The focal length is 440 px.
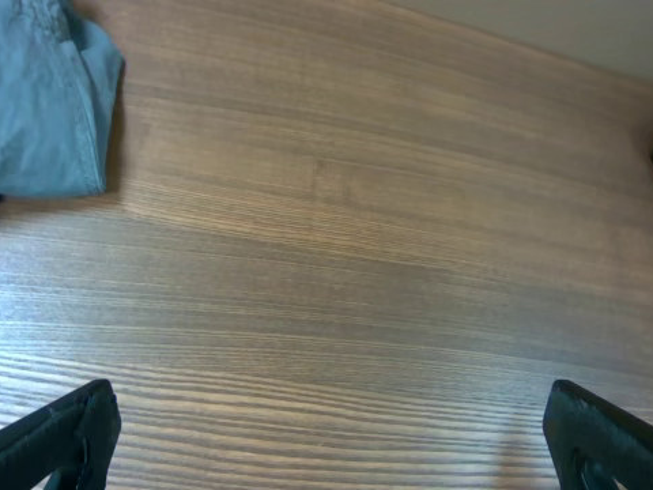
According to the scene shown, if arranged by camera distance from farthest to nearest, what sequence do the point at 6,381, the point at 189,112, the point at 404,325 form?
the point at 189,112, the point at 404,325, the point at 6,381

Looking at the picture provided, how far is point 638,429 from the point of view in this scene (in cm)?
6.9

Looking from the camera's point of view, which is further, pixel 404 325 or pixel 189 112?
pixel 189 112

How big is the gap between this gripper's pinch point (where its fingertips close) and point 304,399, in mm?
271

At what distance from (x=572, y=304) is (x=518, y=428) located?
0.502 feet

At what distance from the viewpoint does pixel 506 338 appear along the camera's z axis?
1.391 ft

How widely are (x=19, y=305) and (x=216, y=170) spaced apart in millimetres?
190

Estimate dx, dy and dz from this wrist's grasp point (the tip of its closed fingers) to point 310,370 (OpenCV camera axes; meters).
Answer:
(-0.014, 0.069, 0.267)

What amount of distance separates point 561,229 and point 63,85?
513 mm

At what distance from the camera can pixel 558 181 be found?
1.756ft

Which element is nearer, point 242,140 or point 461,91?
point 242,140

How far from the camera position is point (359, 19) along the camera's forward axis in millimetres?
559

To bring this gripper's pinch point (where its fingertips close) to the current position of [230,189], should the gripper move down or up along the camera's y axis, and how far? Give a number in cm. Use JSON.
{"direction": "up", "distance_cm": 8.5}

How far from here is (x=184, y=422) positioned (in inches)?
12.69

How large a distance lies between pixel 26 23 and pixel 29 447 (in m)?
0.39

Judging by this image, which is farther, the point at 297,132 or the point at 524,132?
the point at 524,132

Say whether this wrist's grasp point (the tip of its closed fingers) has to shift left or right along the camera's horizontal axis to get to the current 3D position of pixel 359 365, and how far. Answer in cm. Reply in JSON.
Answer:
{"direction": "right", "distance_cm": 2.7}

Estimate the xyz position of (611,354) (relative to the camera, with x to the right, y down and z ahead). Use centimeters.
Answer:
(29.7, 11.4, 45.0)

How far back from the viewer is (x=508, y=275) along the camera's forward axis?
17.94 inches

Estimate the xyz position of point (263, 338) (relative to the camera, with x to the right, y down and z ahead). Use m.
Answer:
(-0.052, 0.076, 0.363)

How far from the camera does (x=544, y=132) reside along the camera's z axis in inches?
22.30

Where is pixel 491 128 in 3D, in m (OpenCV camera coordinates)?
(0.205, -0.144, 0.541)

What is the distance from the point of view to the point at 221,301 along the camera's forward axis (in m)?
0.37

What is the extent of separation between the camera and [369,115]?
0.50 metres

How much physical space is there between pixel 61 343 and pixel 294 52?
1.241 feet

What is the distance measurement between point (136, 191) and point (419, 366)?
0.956 feet

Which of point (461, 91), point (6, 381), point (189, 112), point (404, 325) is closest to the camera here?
point (6, 381)
